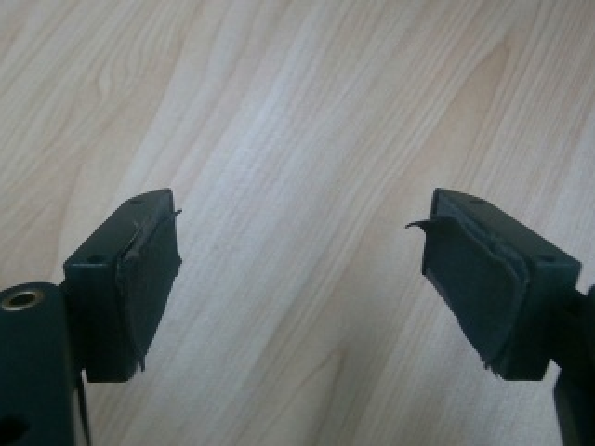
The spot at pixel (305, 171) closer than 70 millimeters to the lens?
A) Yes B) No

B

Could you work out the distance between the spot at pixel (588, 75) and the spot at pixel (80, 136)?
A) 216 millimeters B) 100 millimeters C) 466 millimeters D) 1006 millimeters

A

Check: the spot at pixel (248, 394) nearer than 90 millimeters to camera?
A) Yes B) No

B

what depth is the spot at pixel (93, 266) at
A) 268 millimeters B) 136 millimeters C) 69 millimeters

C

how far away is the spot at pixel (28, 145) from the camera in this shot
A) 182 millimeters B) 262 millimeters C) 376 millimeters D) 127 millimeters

A

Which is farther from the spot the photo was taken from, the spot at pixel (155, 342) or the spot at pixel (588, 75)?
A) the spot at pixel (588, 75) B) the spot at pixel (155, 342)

A

